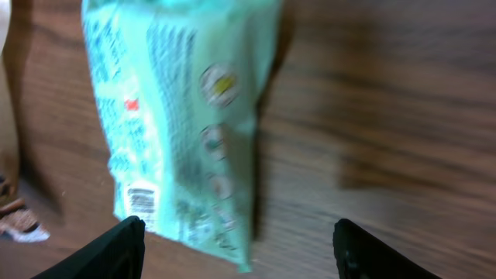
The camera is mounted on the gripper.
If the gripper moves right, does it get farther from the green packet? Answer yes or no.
yes
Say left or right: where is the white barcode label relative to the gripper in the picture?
left
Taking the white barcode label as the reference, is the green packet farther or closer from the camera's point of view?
closer
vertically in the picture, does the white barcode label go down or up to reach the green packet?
up
